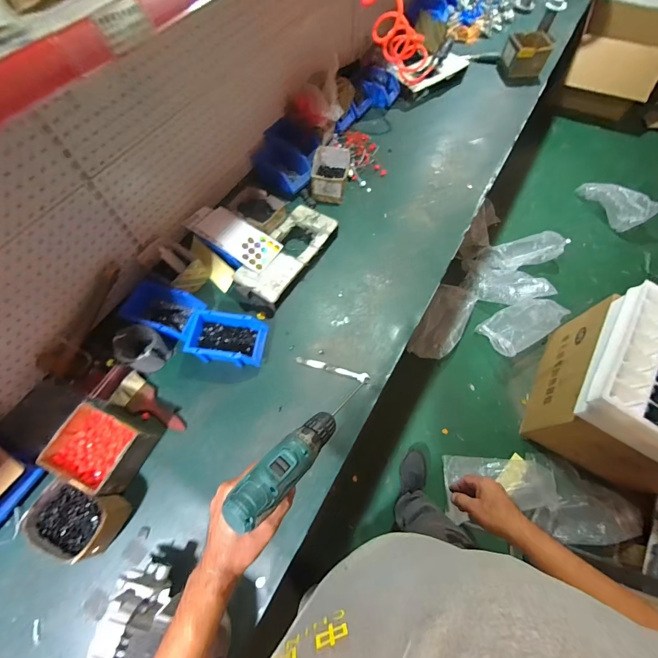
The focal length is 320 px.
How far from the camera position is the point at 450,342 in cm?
156.5

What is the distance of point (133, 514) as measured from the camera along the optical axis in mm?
692

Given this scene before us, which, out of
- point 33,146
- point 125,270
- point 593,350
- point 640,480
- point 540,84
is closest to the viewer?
point 33,146

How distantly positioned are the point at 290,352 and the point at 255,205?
1.579 ft

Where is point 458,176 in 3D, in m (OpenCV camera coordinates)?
(0.464, -0.547, 1.149)

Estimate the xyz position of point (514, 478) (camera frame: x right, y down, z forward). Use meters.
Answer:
(0.760, 0.614, 1.309)

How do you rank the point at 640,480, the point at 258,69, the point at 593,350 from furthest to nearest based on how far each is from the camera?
the point at 593,350 > the point at 640,480 > the point at 258,69

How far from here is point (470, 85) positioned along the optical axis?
139.9 cm

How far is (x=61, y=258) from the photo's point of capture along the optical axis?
69.7cm

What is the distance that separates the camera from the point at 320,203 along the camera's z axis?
1.087 meters

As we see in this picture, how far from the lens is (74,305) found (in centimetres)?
76.8

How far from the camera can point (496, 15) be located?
1.673m

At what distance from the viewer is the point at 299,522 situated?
2.281 ft

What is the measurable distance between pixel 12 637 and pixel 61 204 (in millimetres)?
835

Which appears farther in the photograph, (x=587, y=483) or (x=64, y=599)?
(x=587, y=483)

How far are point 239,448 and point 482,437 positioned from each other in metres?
1.161

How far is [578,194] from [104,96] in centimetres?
276.5

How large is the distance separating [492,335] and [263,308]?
123.6cm

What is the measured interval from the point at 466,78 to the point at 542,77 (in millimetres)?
392

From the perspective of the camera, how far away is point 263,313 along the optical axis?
2.961 ft

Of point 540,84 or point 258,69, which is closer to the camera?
point 258,69

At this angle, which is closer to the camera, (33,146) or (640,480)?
(33,146)

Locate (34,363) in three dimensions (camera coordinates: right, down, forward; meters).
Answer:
(-0.689, 0.081, 0.747)
